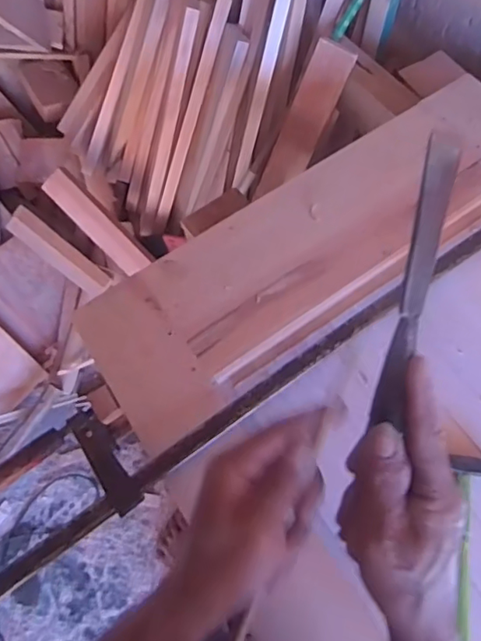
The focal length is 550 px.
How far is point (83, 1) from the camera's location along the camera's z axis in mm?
1481

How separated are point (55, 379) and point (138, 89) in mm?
762

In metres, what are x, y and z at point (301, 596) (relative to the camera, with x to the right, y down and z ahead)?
(0.071, 0.309, 0.644)

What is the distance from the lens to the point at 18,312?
1558 millimetres

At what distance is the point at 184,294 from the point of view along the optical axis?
796 mm

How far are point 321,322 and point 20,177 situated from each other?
117.3cm

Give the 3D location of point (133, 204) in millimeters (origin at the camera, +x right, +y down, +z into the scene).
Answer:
(-300, -332, 1568)

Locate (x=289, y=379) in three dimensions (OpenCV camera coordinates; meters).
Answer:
(0.066, 0.075, 0.725)

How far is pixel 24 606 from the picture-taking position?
133.3cm

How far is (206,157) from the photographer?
1297mm

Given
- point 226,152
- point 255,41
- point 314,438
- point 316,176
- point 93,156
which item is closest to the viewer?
point 314,438

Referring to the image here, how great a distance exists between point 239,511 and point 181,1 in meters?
1.172

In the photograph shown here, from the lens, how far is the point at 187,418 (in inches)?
28.87

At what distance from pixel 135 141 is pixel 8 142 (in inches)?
16.32

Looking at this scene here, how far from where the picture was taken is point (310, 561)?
2.129ft

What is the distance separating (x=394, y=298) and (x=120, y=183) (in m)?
1.016

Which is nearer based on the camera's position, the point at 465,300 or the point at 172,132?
the point at 465,300

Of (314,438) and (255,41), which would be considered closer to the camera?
(314,438)

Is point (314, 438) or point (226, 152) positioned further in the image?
point (226, 152)

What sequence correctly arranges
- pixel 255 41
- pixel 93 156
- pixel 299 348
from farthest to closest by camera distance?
pixel 93 156 → pixel 255 41 → pixel 299 348

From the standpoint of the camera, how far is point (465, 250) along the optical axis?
2.531ft

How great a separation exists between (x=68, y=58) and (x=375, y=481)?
1.612m

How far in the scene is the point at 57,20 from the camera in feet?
4.972
